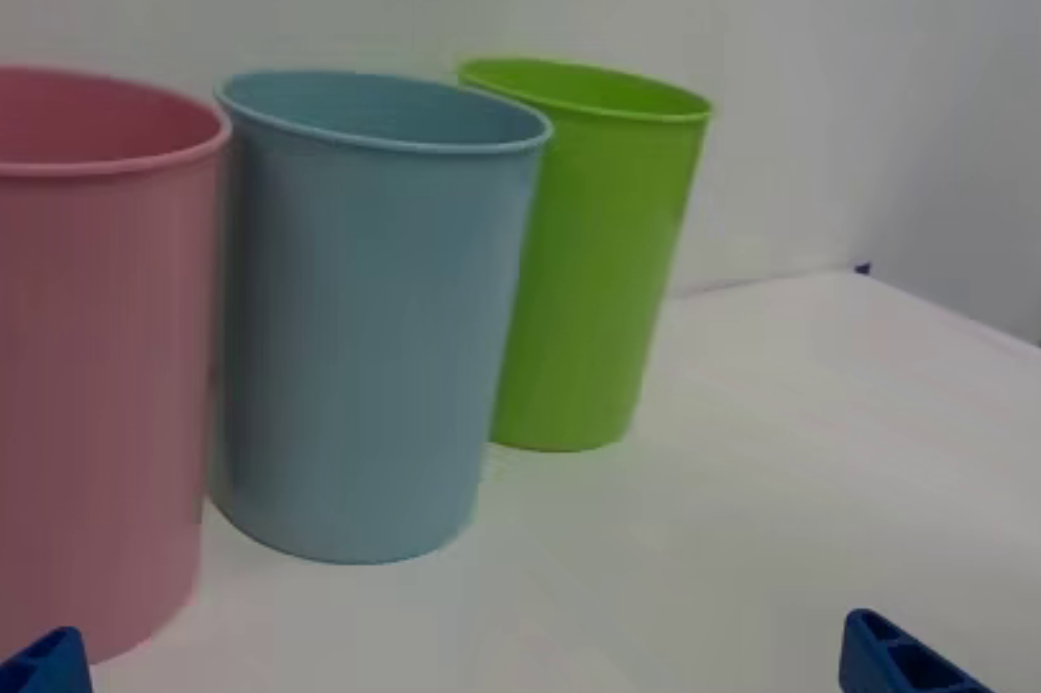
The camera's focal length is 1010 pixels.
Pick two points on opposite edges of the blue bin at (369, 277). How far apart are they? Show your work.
Actual span ≈ 26.6 cm
Edges: (375, 562), (385, 78)
Span in the image = sqrt((385 - 375)^2 + (562 - 78)^2) = 484 px
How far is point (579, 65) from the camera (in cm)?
67.5
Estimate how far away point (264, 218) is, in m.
0.461
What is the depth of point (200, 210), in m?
0.392
